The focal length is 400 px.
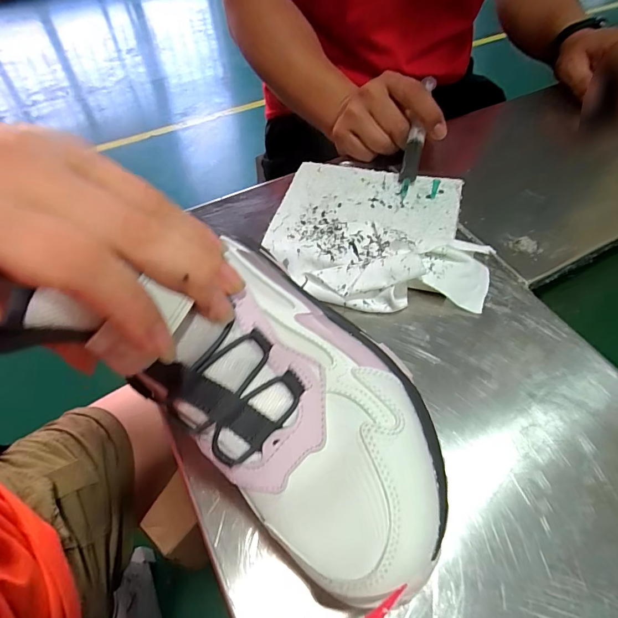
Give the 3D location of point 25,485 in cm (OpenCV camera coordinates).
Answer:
(-26.7, 16.6, 37.6)

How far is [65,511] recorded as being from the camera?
0.39 meters

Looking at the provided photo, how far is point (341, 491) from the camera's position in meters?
0.17

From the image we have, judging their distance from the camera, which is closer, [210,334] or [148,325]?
[148,325]

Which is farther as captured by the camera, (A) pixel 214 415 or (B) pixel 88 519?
(B) pixel 88 519

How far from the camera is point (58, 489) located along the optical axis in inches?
15.47

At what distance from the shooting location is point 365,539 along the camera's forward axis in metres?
0.16

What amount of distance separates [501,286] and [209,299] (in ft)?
0.85

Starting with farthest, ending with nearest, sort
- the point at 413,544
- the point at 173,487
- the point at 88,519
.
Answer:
the point at 173,487
the point at 88,519
the point at 413,544

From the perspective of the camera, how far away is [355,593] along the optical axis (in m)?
0.16

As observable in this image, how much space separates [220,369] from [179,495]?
0.64 metres

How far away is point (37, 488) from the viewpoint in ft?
1.23

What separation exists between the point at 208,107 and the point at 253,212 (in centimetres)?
185.7

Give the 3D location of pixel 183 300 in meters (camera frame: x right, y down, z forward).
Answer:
(-0.050, -0.003, 0.160)

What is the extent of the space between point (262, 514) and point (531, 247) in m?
0.32

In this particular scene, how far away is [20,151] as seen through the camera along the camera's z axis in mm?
142

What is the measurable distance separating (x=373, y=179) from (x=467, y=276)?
144 mm

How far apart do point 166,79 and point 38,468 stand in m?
2.35

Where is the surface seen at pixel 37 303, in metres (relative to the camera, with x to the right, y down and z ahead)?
(-0.092, -0.002, 0.136)

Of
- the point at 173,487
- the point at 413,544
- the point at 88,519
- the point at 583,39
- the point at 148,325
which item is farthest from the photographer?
the point at 173,487

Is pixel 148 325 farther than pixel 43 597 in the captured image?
No

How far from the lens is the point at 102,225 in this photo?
0.14m

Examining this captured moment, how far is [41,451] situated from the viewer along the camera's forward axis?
434 millimetres
